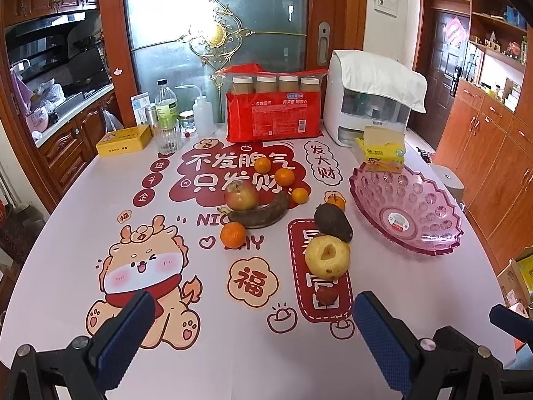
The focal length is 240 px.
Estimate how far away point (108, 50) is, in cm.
53.8
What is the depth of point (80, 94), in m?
1.269
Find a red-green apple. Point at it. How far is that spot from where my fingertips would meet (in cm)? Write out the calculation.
Where the fingertips would meet: pixel (251, 287), depth ≈ 13.1 cm
Red-green apple: pixel (240, 195), depth ≈ 43.5 cm
Forward = object depth - fingertip depth = 43.5 - 13.1 = 30.4 cm
Right of the fingertips ≈ -2.0 cm
Down from the fingertips ≈ -9.1 cm
Straight-line distance = sqrt(forward^2 + right^2 + down^2) = sqrt(30.4^2 + (-2.0)^2 + (-9.1)^2) = 31.8 cm
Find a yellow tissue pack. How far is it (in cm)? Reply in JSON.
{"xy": [381, 150], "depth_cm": 55.6}
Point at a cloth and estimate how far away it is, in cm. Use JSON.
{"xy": [376, 74], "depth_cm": 47.4}
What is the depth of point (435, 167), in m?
1.221
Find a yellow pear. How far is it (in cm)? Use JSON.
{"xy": [326, 256], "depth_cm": 34.7}
